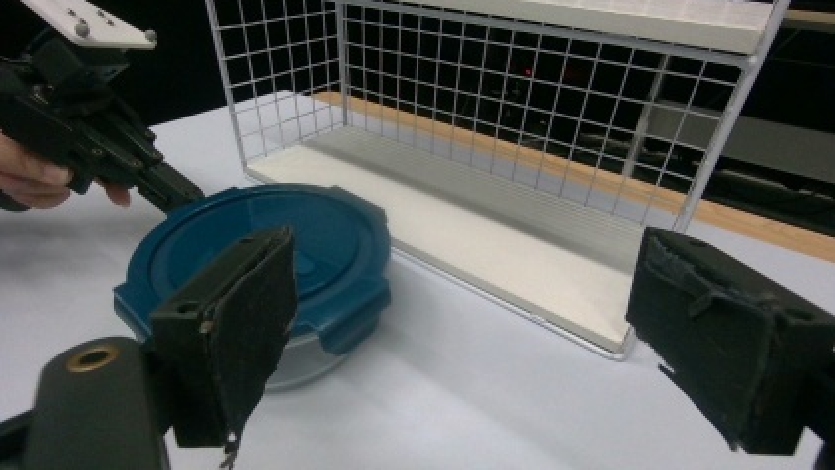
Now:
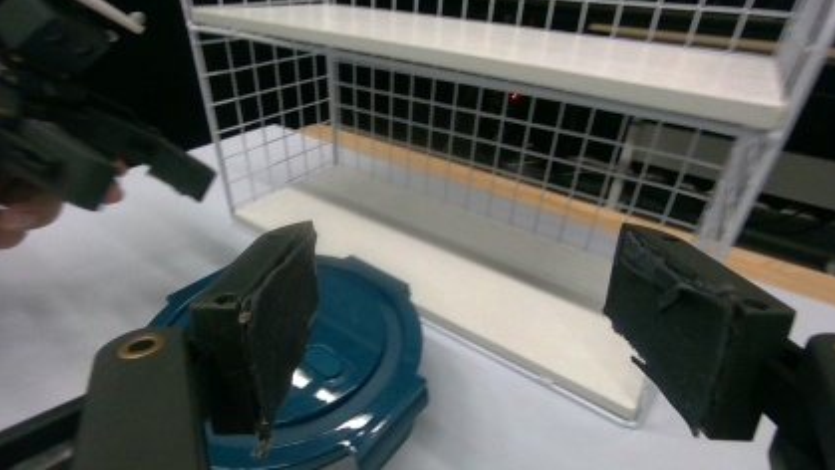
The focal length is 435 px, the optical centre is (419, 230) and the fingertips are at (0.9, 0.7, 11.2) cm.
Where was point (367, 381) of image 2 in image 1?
[335, 281]
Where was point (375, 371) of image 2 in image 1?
[344, 273]
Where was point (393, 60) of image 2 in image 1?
[401, 5]
